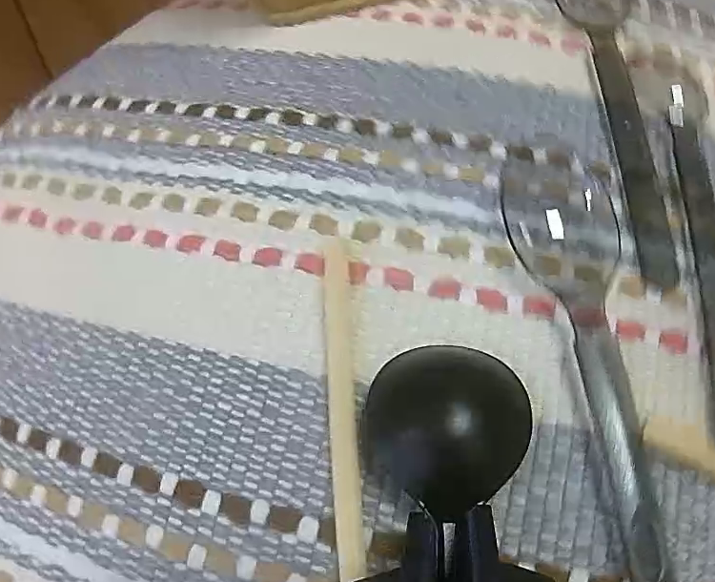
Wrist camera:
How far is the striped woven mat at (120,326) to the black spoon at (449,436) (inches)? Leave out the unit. 4.0
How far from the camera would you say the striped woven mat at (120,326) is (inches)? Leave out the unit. 6.5
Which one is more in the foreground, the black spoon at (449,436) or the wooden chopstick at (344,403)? black spoon
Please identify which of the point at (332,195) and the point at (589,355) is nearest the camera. point at (589,355)
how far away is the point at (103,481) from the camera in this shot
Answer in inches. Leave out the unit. 5.6
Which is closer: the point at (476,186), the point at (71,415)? point at (71,415)
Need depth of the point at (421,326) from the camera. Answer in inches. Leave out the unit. 6.1
